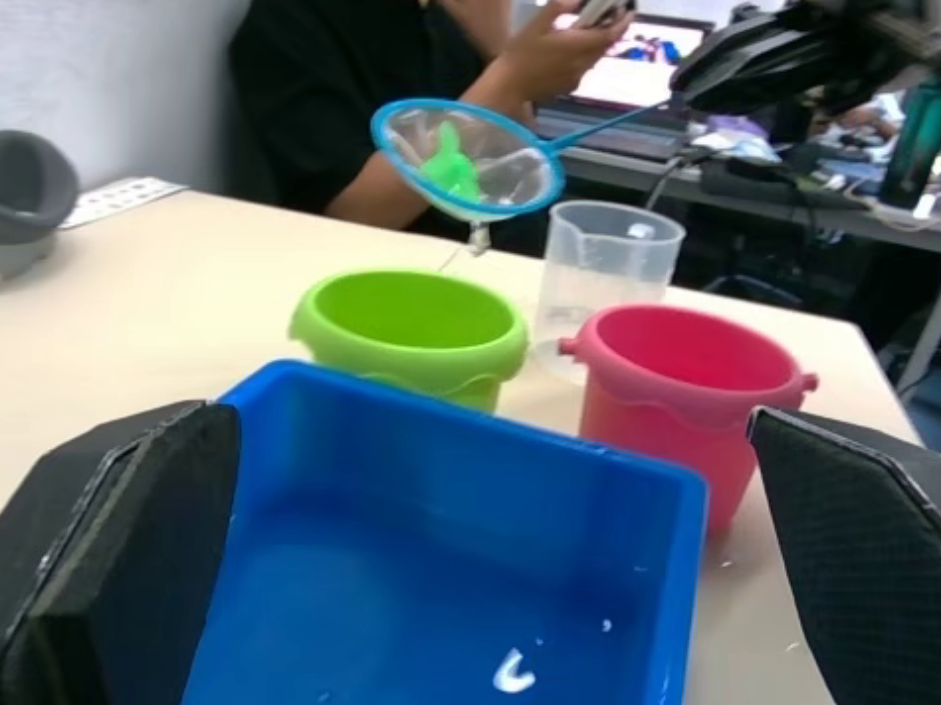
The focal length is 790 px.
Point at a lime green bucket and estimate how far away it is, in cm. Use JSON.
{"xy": [407, 327], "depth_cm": 46.5}
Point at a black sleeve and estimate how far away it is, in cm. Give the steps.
Location: (306, 113)
Edge pixels: (257, 1), (341, 191)
Size in pixels = √((341 − 257)² + (191 − 1)²) = 208 px
Physical size ≈ 24.6 cm
Depth = focal length × physical size ÷ size in pixels = 790 × 24.6 ÷ 208 = 93.4 cm
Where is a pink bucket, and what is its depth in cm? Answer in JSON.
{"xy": [676, 385], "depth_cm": 35.8}
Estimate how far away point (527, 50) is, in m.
0.847
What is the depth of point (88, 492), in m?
0.069
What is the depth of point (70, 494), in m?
0.068
